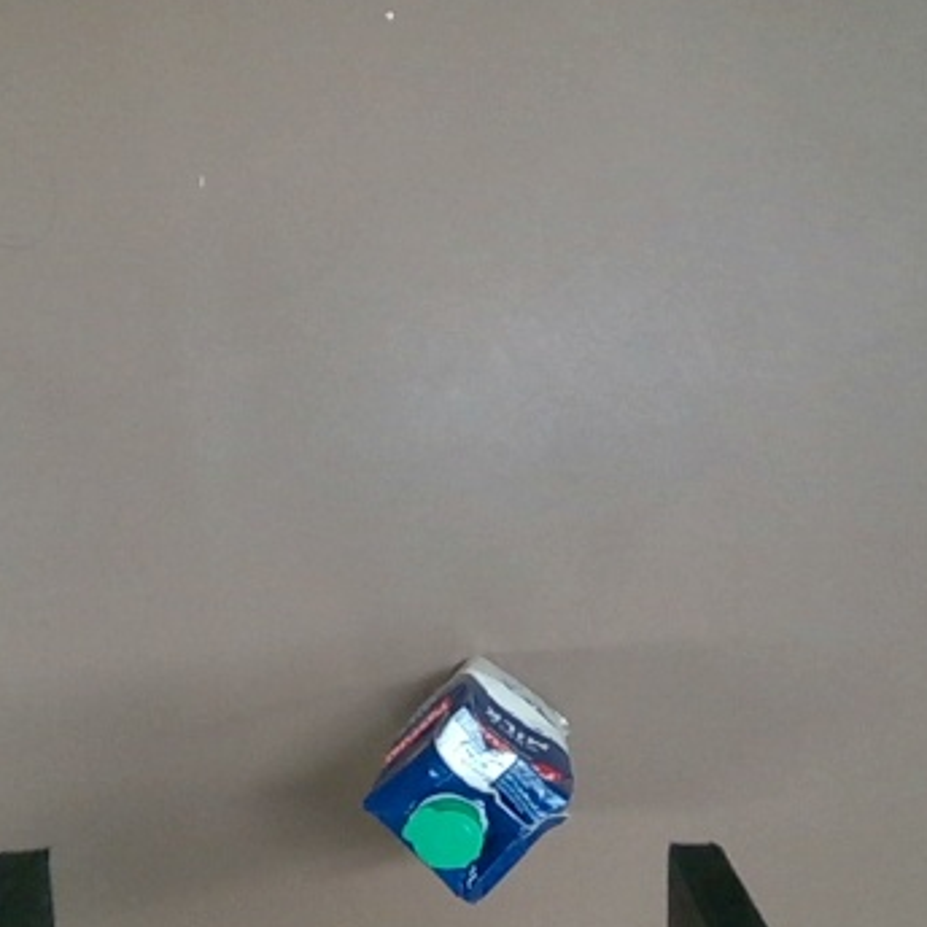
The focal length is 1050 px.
Measured sideways from the fingers, the position of the milk located at (470, 817) is 31 millimeters to the right.
Counting only the direction the gripper points, the milk located at (470, 817) is ahead of the jaw tips by 273 millimeters.
